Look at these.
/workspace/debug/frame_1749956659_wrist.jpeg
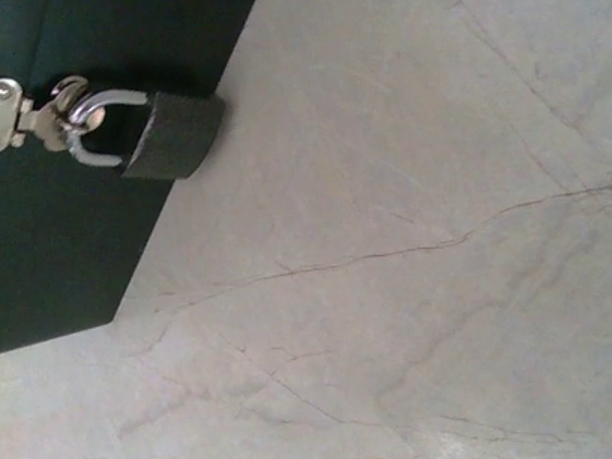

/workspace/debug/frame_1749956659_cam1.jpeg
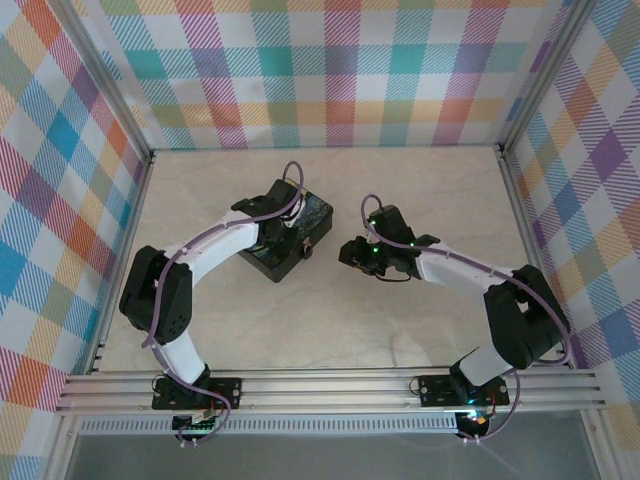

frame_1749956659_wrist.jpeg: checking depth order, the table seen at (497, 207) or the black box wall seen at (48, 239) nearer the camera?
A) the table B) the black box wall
A) the table
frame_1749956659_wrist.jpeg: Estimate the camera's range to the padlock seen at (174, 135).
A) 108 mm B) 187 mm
B) 187 mm
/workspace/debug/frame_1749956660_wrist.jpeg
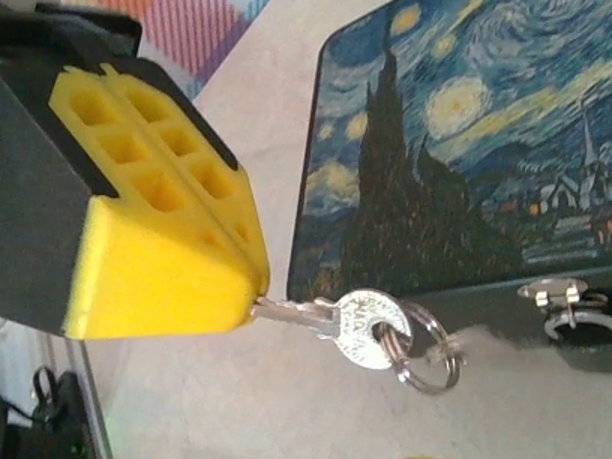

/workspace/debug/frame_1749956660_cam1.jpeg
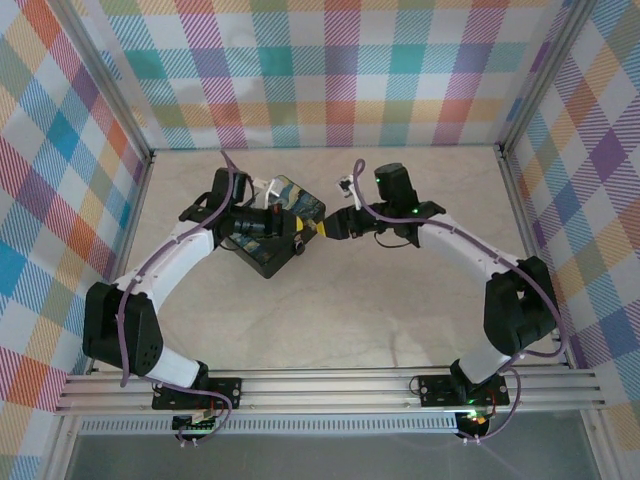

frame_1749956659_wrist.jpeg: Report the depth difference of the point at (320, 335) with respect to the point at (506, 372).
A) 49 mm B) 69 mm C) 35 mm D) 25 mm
C) 35 mm
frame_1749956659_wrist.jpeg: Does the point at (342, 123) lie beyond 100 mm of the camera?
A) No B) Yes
B) Yes
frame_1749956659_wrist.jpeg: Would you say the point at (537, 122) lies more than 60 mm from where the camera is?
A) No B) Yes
B) Yes
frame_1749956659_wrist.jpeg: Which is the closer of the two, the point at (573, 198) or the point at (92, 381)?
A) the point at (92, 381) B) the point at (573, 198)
B) the point at (573, 198)
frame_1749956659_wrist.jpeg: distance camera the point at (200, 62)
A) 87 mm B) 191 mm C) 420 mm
B) 191 mm
